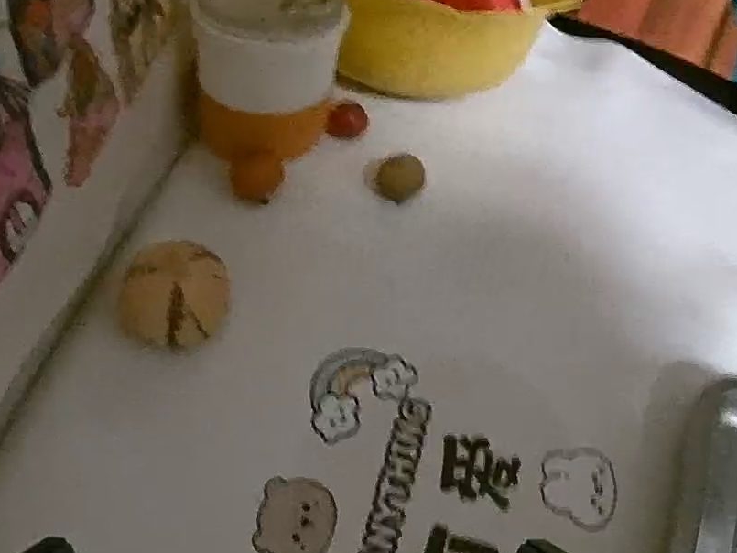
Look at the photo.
Measured from the camera, the striped tan fruit at 174,293 is 0.292 meters away.
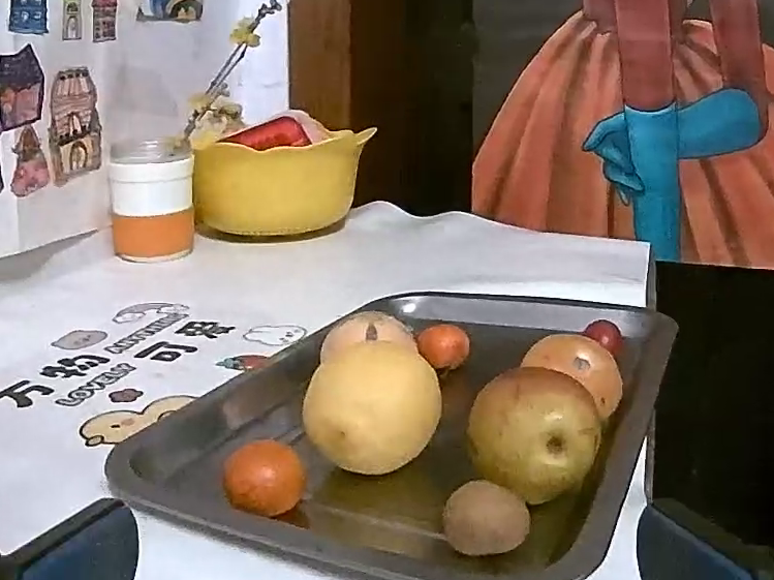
Measured from the camera, the pale round fruit at 375,398 is 0.308 meters away.
